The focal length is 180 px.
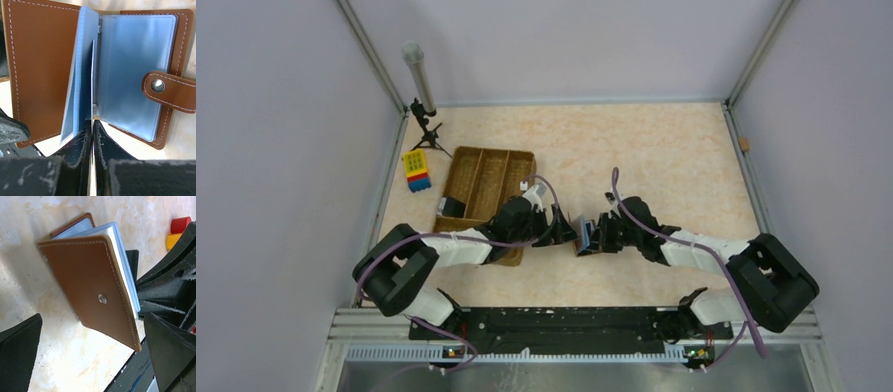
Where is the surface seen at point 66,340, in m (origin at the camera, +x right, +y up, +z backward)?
(-0.036, -0.053, -0.201)

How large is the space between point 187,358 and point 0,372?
0.087 m

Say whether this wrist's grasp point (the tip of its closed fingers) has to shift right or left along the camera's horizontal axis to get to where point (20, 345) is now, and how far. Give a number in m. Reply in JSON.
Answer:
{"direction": "left", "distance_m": 0.042}

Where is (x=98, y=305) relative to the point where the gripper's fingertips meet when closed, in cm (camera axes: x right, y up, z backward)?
(0.4, 0.9, -0.7)

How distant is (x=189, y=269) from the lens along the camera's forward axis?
0.504ft

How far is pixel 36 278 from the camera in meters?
0.164

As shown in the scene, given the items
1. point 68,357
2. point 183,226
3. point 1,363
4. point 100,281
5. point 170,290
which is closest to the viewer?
point 1,363

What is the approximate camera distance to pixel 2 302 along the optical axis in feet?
0.471

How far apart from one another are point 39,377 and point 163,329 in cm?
13.9

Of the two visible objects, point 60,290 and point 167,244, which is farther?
point 167,244

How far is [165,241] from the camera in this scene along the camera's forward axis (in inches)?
14.73

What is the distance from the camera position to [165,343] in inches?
4.13

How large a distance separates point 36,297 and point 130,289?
3.58 inches

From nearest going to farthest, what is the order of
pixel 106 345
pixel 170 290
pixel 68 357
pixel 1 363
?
pixel 1 363 < pixel 170 290 < pixel 68 357 < pixel 106 345

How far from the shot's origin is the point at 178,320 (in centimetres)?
18.6

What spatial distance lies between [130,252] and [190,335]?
0.287ft

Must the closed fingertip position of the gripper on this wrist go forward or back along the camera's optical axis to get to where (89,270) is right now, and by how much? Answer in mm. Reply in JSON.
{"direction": "back", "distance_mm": 18}

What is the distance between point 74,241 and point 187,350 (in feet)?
0.308

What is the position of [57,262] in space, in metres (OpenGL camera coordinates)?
(-0.036, 0.028, -0.155)

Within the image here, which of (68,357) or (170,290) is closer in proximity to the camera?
(170,290)

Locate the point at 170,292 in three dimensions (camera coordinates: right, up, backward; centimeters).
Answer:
(7.3, 0.2, -17.9)

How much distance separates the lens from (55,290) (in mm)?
182

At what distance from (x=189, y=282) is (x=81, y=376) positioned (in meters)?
0.172

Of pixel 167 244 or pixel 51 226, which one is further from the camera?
pixel 167 244

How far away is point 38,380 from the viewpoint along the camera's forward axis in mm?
179

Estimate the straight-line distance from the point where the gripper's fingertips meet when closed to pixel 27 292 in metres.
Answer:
0.065

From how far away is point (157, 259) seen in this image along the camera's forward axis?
1.166ft
